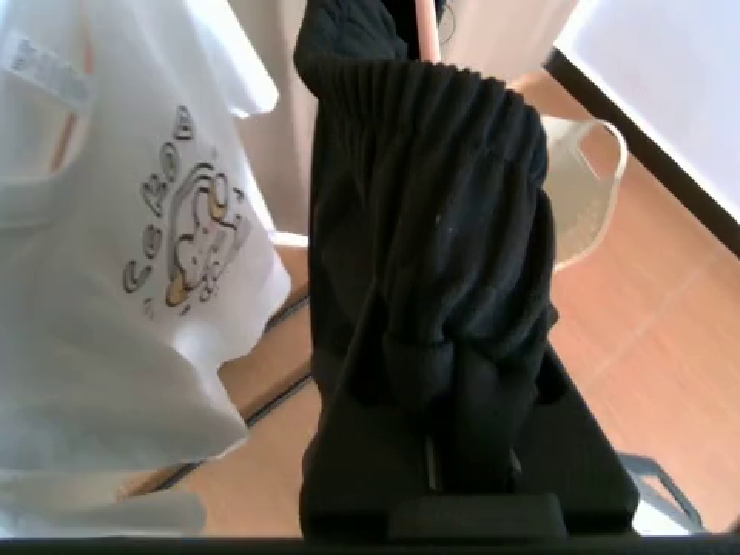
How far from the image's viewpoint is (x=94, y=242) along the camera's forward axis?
1.102ft

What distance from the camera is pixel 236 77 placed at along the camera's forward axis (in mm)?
568

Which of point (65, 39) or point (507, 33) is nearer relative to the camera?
point (65, 39)

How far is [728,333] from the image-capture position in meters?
1.382

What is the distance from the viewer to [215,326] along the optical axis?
664 mm

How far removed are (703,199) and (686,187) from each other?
61 mm

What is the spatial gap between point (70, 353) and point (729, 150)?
159.8 cm

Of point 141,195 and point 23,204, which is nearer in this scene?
point 23,204

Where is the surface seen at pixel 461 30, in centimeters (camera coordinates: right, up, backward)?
(20.0, 53.7, -107.6)

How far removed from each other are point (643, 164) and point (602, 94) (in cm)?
26.2

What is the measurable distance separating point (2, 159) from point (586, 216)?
1.174m

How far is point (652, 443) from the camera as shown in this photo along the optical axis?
4.120 feet

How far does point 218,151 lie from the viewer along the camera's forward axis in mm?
536

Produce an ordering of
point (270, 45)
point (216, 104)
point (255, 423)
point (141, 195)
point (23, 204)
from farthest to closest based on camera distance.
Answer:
point (255, 423), point (270, 45), point (216, 104), point (141, 195), point (23, 204)

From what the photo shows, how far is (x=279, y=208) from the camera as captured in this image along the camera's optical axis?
1149 mm

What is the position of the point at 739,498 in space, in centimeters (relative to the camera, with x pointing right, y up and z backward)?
(93.9, -56.4, -120.7)

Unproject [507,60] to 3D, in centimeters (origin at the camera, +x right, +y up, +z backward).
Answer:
(39.7, 62.1, -141.5)

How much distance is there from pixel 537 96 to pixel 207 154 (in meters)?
1.419

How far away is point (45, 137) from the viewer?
0.266 meters

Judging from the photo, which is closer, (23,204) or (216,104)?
(23,204)

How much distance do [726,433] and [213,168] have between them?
1438 mm

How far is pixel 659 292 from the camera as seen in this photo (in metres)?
1.427

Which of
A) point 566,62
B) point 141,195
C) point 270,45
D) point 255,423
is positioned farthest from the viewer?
point 566,62
